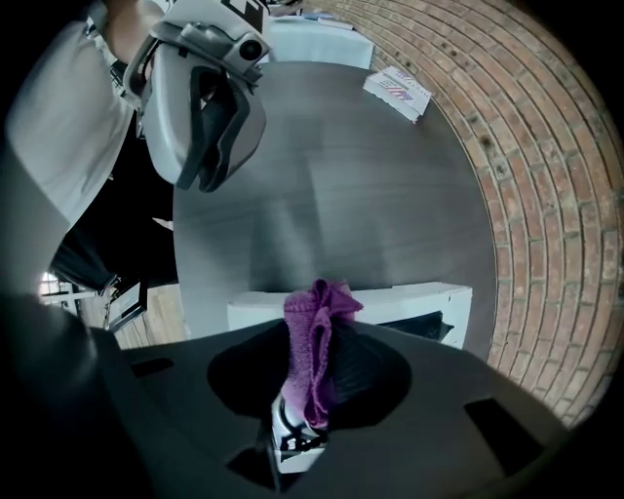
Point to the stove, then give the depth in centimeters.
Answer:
[409, 302], 13.5 centimeters

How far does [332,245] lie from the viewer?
218 millimetres

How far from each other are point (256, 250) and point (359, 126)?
321mm

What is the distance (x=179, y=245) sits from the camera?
0.620ft

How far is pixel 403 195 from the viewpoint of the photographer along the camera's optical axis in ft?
0.80

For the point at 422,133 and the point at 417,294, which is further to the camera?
the point at 422,133

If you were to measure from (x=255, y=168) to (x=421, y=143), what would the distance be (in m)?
0.40

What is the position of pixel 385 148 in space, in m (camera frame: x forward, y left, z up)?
(0.251, -0.156, 0.205)

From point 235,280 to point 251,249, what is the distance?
51mm

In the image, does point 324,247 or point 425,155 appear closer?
point 324,247

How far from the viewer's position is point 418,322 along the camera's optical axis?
5.31 inches

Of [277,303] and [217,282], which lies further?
[217,282]

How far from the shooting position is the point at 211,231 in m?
0.20

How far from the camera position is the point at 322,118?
241 mm

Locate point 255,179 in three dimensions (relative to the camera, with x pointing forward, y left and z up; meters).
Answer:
(0.214, 0.086, 0.107)

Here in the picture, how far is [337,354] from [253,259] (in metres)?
0.17

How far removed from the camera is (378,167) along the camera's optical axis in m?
0.24

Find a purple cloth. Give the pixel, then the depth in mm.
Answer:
(315, 341), 80 mm

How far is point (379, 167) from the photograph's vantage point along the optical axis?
0.799ft
